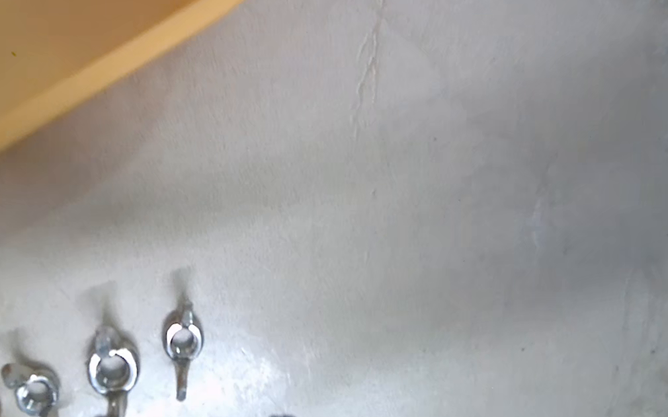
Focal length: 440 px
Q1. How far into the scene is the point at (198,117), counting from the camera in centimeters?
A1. About 16.0 centimetres.

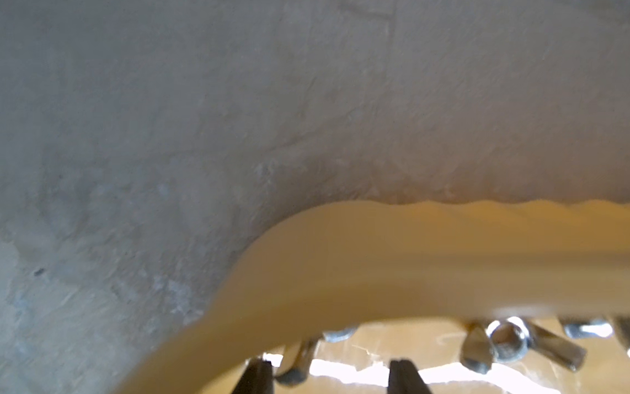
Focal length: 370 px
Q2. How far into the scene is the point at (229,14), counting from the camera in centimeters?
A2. About 8.9 centimetres.

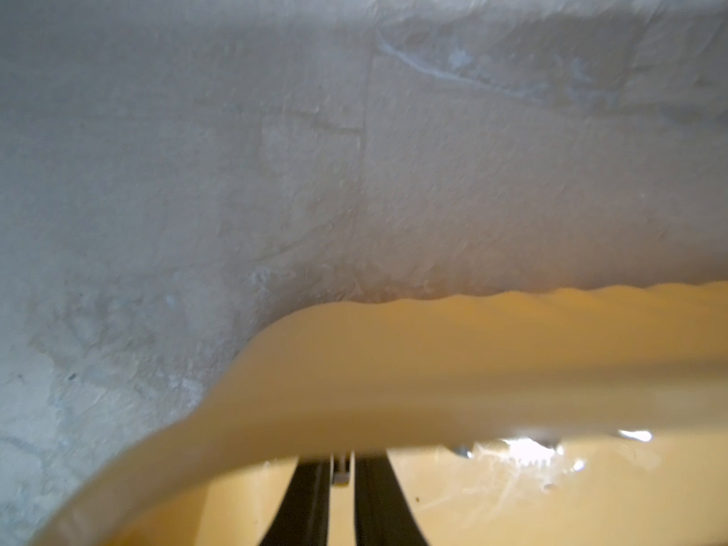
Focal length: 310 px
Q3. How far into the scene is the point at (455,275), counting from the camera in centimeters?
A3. About 9.5 centimetres.

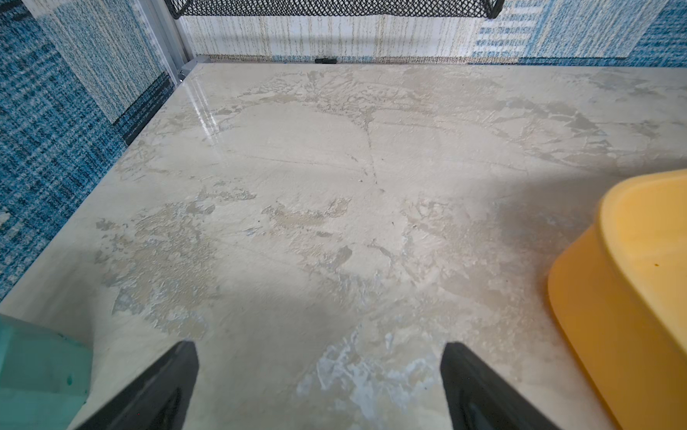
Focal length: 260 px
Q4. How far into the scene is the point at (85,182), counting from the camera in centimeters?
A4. About 28.4 centimetres.

